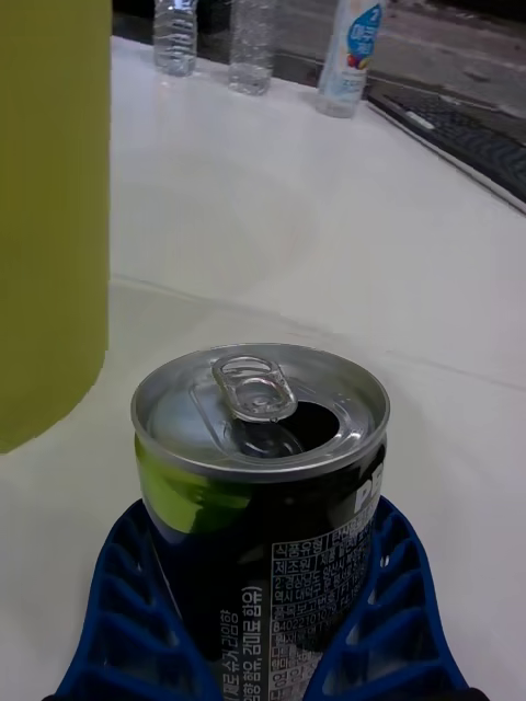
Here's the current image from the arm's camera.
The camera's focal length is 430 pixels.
Measured from the camera, the closer of the point at (171,268) and the green bin at (50,208) is the green bin at (50,208).
Between the point at (427,434) and the point at (102,192), the one that comes first in depth is the point at (102,192).
Of the point at (157,205) and the point at (84,240), the one in front from the camera's view is the point at (84,240).
Of the point at (143,165) and the point at (32,374), the one nearer the lens is the point at (32,374).
Between the point at (143,165) and the point at (171,268), the distance is 6.6 inches.
